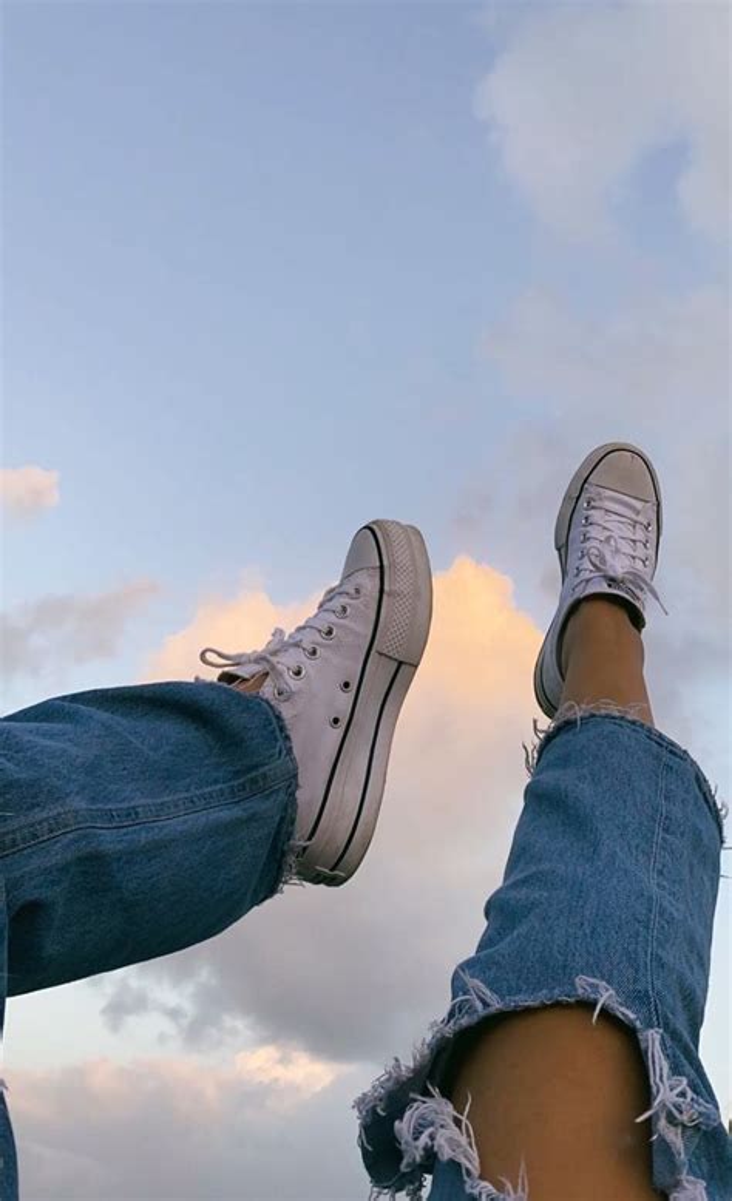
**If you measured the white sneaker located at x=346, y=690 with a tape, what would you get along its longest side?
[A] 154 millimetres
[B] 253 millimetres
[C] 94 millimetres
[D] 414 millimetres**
B

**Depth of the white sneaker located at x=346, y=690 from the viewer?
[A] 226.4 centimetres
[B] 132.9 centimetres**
B

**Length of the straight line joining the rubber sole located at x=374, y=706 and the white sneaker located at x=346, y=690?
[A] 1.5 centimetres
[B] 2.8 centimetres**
B

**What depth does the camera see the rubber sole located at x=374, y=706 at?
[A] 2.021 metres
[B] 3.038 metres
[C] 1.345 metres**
C

